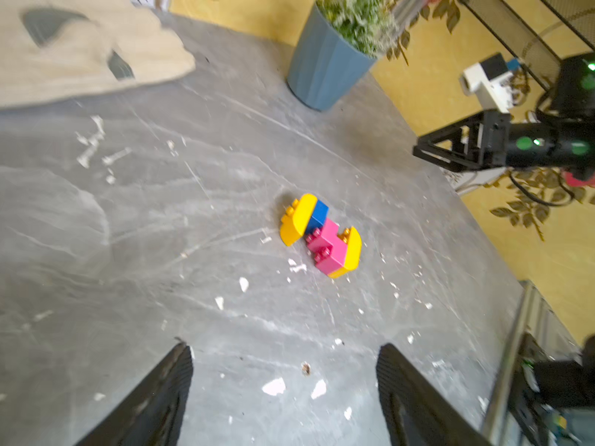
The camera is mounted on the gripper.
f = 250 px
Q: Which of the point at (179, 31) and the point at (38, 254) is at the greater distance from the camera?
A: the point at (179, 31)
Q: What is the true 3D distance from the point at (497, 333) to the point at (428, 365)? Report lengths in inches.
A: ~9.1 inches
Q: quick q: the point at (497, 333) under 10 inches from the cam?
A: no
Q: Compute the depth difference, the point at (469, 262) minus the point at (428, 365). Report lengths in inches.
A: ~7.9 inches
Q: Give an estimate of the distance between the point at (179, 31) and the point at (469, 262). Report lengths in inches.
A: ~26.1 inches
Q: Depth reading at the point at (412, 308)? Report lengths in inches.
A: ~14.7 inches
